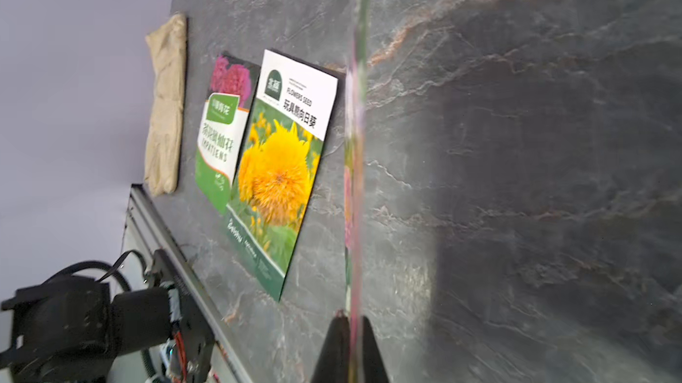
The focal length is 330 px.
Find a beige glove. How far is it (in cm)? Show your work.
Pixel: (166, 41)
Edge pixels: (164, 193), (166, 23)
Size in pixels = sqrt((166 - 164)^2 + (193 - 23)^2) = 170 px
Real size: about 24.2 cm
Distance = focal length * real size / size in pixels = 330 * 24.2 / 170 = 47.0 cm
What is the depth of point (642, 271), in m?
0.114
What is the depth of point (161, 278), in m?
0.439
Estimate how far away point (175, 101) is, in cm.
46.0
